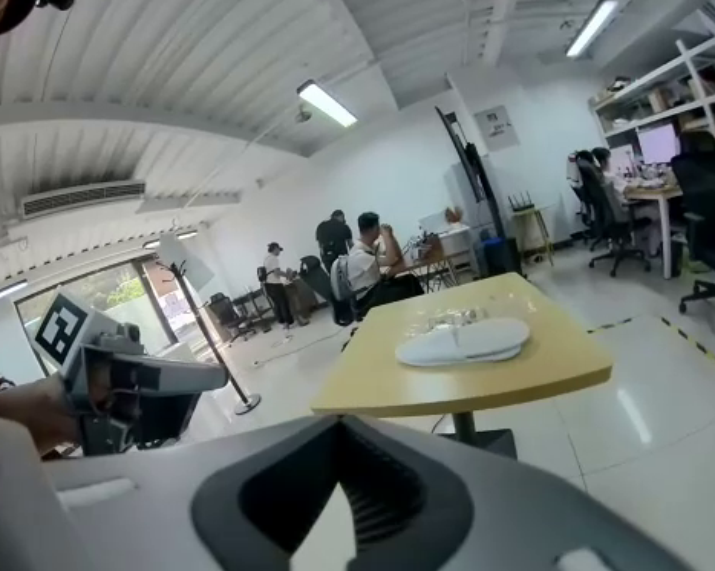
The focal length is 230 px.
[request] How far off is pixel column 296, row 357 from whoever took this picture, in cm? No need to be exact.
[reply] Maybe 276 centimeters.
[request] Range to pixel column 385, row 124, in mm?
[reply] Depth: 3262 millimeters.
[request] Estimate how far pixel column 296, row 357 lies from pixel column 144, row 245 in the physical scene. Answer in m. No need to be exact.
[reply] Roughly 3.64 meters in a straight line.
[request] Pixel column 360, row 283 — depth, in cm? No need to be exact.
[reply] 206 centimeters.
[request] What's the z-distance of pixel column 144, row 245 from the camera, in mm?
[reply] The depth is 3332 millimeters.
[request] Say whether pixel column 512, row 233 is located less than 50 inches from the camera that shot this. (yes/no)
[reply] No
